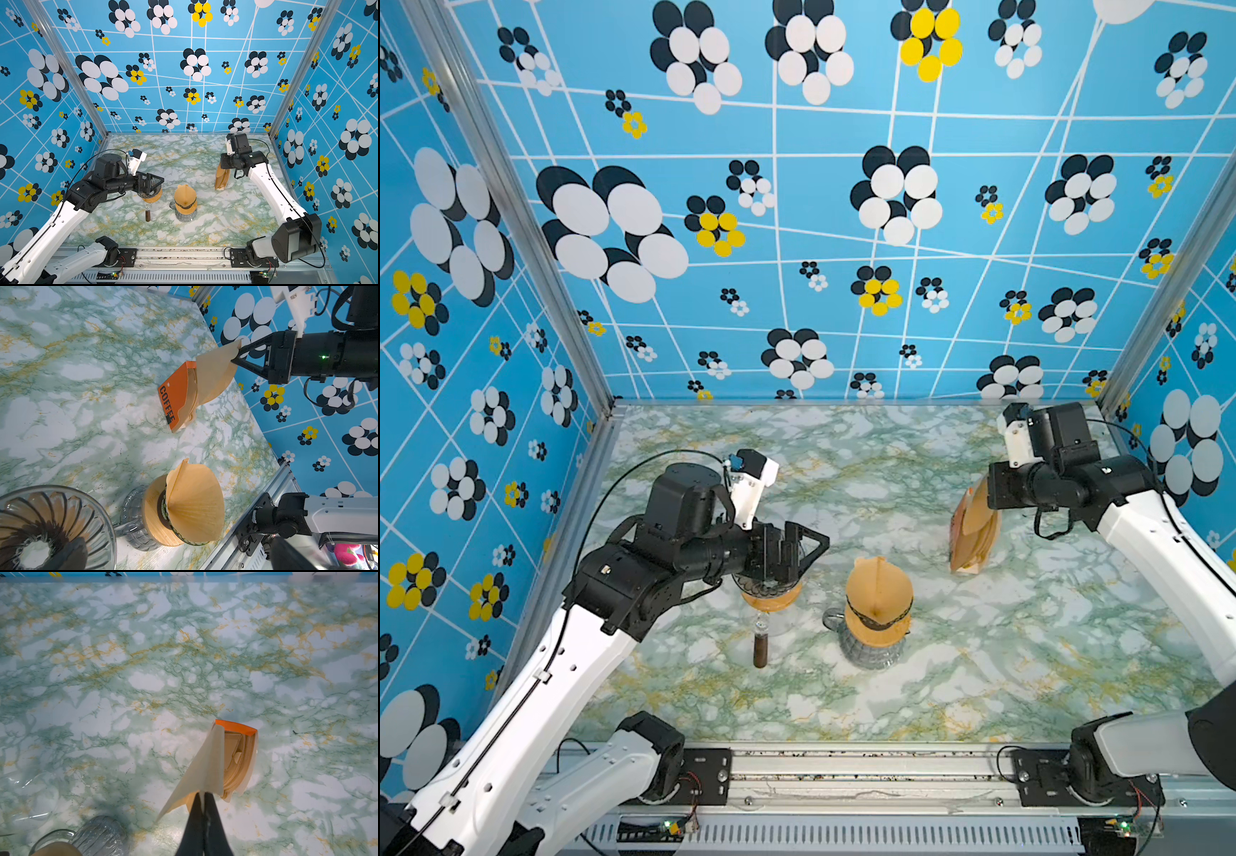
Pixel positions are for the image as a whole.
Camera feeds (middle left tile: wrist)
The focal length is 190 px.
**tcp to the orange COFFEE box at <173, 398> along the approach axis, how far
(A) 920 mm
(B) 1428 mm
(C) 382 mm
(D) 593 mm**
C

**Lateral offset, tool tip to the orange COFFEE box at <173, 398>?**
3 mm to the left

